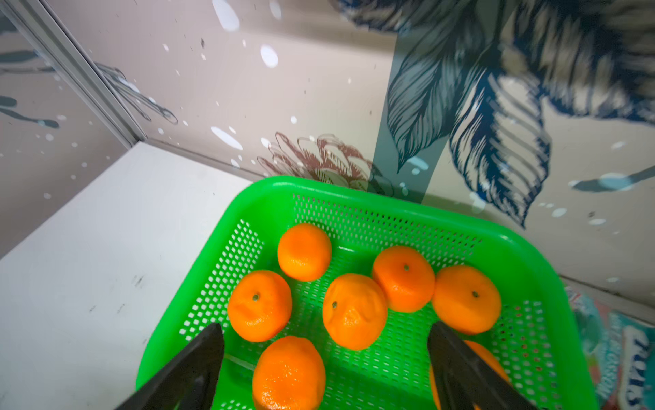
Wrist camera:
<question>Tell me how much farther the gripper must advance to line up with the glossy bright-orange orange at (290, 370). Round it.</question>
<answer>around 7 cm</answer>
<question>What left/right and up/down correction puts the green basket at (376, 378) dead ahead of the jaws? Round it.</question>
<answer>6 cm to the right, then 20 cm down</answer>
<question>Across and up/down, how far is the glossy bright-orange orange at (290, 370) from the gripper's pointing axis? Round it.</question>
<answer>4 cm to the left, then 15 cm down</answer>
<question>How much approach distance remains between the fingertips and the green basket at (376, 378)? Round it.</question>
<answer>around 9 cm</answer>
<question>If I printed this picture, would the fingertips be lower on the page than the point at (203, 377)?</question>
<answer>no</answer>
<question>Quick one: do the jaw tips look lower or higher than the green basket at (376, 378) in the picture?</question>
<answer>higher</answer>
